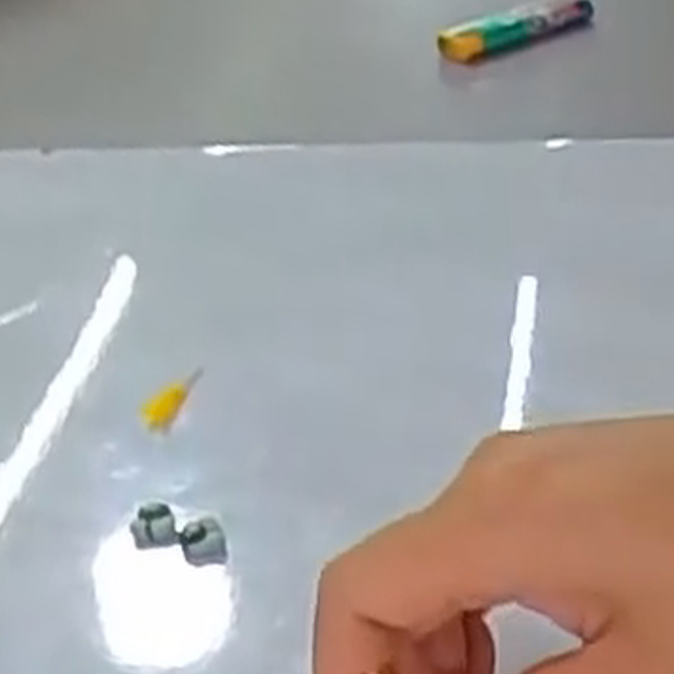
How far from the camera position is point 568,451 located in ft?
0.928

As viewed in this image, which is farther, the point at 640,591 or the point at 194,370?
the point at 194,370

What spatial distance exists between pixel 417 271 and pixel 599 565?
0.749ft

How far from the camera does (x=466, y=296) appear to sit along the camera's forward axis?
48.0 centimetres

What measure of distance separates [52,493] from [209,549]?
56mm

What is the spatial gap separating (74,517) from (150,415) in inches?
1.83

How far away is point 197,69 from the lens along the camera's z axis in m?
0.999

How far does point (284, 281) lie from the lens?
0.497m

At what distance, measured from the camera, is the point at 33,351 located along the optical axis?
490 millimetres

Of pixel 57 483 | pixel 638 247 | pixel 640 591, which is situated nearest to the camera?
pixel 640 591

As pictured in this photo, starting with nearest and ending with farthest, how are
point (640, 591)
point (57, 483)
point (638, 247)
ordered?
point (640, 591) < point (57, 483) < point (638, 247)

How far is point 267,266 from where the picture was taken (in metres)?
0.507

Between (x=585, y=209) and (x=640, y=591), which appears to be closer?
(x=640, y=591)

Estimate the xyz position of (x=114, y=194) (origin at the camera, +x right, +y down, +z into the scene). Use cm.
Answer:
(-8.5, -5.5, 57.1)

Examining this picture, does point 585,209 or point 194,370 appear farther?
point 585,209

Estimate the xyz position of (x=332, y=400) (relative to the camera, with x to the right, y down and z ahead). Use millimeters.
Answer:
(-1, 20, 457)

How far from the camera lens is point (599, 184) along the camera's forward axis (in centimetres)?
53.1

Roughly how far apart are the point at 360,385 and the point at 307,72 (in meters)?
0.574

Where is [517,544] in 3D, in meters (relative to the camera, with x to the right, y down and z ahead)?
(0.034, 0.038, 0.272)

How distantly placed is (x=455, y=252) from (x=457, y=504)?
229mm

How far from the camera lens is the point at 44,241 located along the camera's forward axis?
54.6cm

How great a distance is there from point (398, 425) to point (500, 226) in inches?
3.60

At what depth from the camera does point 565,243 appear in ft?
1.637
